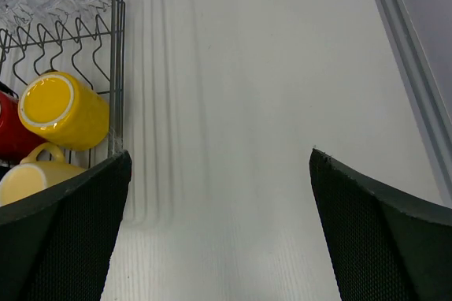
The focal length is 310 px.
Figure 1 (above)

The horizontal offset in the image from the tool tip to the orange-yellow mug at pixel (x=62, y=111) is 18.7 cm left.
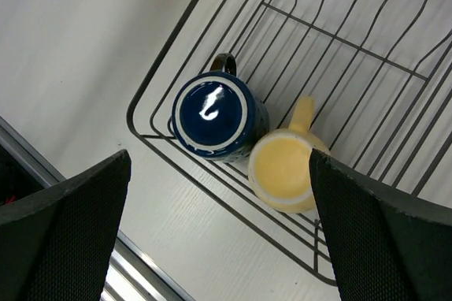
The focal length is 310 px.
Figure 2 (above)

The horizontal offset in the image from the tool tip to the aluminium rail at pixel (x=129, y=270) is 11.7 cm left.
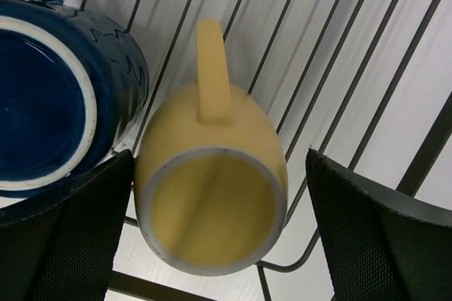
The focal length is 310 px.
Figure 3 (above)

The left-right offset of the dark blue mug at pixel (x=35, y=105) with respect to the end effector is 7.3 cm left.
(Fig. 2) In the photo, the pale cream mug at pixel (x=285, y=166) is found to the right of the gripper.
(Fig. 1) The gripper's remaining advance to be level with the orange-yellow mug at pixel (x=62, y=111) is 15.8 cm.
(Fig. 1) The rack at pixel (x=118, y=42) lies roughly 41.4 cm from the fingertips.
